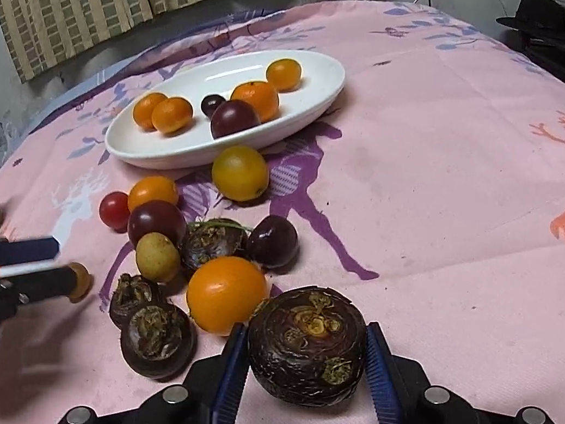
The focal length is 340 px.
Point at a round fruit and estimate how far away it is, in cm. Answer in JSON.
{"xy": [228, 288], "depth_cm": 14.4}
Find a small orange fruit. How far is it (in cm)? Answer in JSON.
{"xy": [170, 115], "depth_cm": 29.0}
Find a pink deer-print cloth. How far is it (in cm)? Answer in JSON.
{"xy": [518, 248], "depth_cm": 16.1}
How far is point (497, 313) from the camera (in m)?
0.139
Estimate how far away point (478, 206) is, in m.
0.188
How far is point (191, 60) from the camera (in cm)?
51.1
